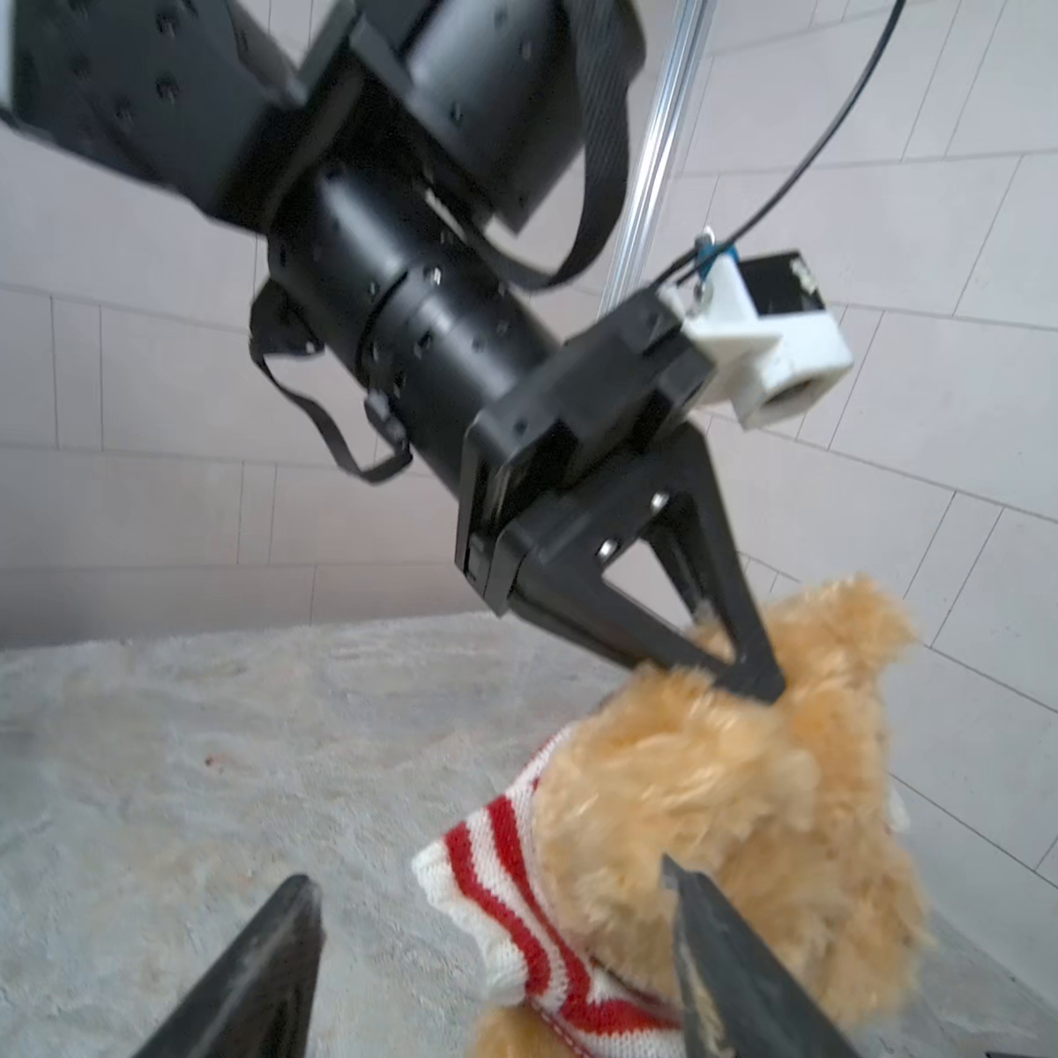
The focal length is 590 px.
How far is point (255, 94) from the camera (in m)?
0.158
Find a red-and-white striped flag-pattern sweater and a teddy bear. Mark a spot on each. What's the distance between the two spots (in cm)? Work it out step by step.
Red-and-white striped flag-pattern sweater: pixel (606, 1019), depth ≈ 15.2 cm
Teddy bear: pixel (729, 784), depth ≈ 14.3 cm
Offset in the image plane ≈ 6.6 cm
Depth offset = 15.2 - 14.3 = 0.9 cm
Distance = sqrt(offset in the image plane^2 + depth offset^2) = sqrt(6.6^2 + 0.9^2) = 6.7 cm
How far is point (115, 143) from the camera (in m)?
0.170
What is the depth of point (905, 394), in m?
0.570
